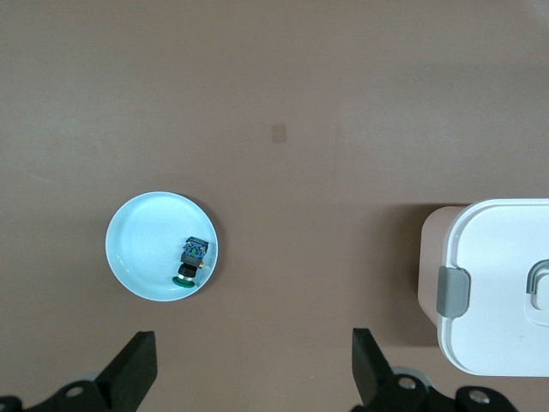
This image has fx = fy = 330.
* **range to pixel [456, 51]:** 53.4 centimetres.
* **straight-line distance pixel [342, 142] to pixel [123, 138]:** 36.0 centimetres.
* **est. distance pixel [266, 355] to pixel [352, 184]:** 33.8 centimetres.
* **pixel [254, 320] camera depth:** 58.3 centimetres.
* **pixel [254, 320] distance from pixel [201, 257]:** 15.1 centimetres.
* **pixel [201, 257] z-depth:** 53.8 centimetres.
